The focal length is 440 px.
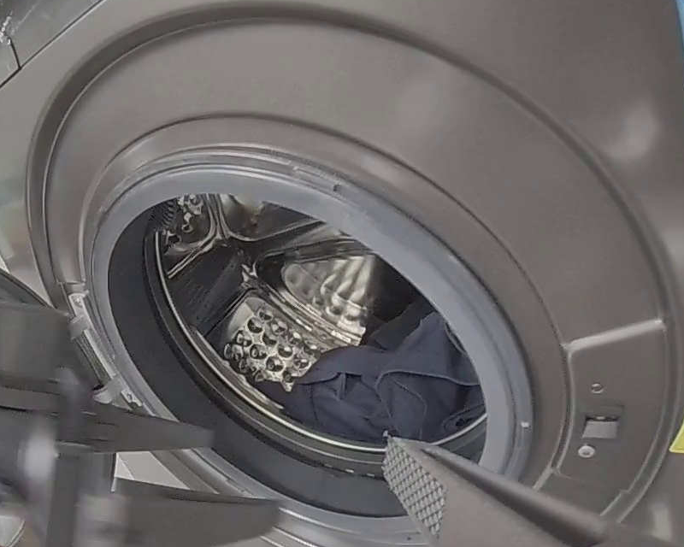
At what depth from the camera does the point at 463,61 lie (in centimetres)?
14.6

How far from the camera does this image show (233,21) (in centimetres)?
16.3

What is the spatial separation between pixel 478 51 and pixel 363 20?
41mm

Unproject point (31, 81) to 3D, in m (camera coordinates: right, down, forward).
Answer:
(-0.185, -0.120, 0.211)

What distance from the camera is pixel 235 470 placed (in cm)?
39.1

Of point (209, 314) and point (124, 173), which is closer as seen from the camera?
point (124, 173)

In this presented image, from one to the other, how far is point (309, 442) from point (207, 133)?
1.076ft

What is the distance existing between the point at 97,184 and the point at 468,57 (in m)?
0.233

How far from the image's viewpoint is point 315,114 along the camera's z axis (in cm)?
18.1

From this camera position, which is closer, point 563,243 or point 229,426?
point 563,243

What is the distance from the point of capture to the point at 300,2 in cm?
14.8

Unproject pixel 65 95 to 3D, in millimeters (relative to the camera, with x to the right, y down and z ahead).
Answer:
(-157, -106, 212)

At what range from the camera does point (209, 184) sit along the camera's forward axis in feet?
0.703

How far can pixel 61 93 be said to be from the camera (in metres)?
0.211

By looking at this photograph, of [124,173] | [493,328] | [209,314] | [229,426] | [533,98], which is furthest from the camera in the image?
[209,314]

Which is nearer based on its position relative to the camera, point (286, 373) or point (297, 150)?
point (297, 150)

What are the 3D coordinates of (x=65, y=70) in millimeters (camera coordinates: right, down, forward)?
(-148, -115, 198)

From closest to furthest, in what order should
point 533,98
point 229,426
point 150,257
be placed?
point 533,98 < point 150,257 < point 229,426

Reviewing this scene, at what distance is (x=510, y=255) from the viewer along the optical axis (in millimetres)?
189

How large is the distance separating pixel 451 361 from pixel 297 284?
31.6cm

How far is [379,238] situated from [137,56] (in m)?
0.147

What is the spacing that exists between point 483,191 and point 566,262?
0.143 ft

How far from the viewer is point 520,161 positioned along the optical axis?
16.2cm
